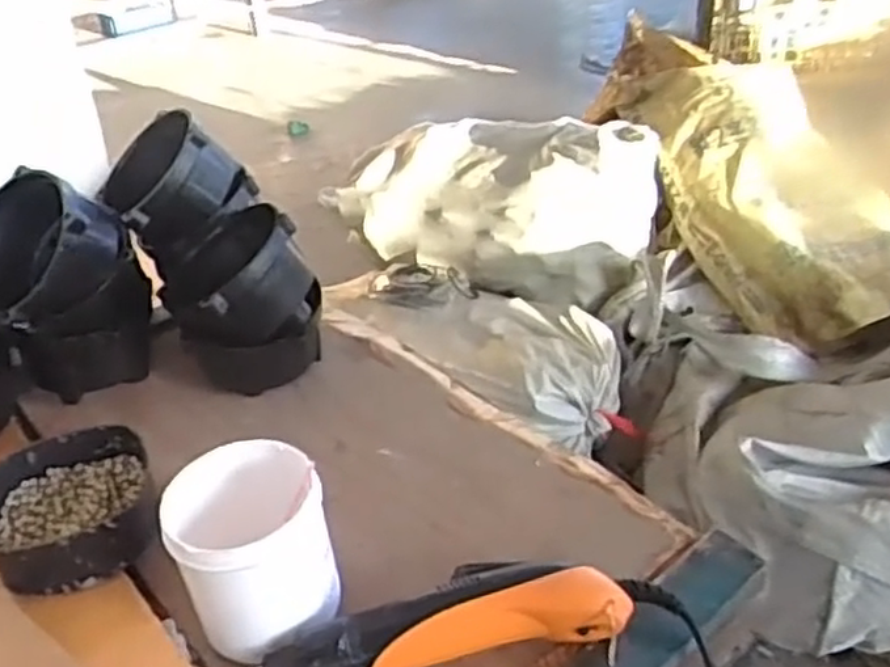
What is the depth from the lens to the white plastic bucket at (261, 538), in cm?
55.6
